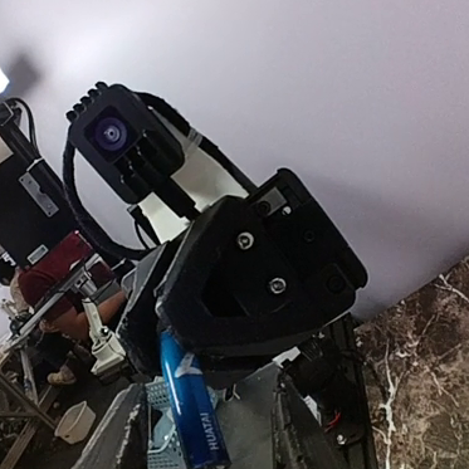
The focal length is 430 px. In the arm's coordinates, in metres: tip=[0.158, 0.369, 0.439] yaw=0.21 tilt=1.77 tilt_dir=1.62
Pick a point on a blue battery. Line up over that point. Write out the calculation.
Blue battery: at (201, 439)
Going straight down, the gripper lands at: (209, 400)
Error right in the picture ≈ -0.003 m
Error up in the picture ≈ -0.012 m
Picture right, in the arm's axes = (cos(yaw), sin(yaw)) = (cos(0.21), sin(0.21)) = (0.978, 0.208)
Picture up, in the arm's axes = (-sin(yaw), cos(yaw)) = (-0.208, 0.978)
Move = error right × picture right + error up × picture up = -0.003 × (0.978, 0.208) + (-0.012) × (-0.208, 0.978) = (0.000, -0.012) m
Goal = tip + move = (0.158, 0.369) + (0.000, -0.012) = (0.158, 0.357) m
Length of the move = √(0.000² + (-0.012)²) = 0.012 m
Lined up before moving (within 0.02 m)? 0.012 < 0.02, so yes
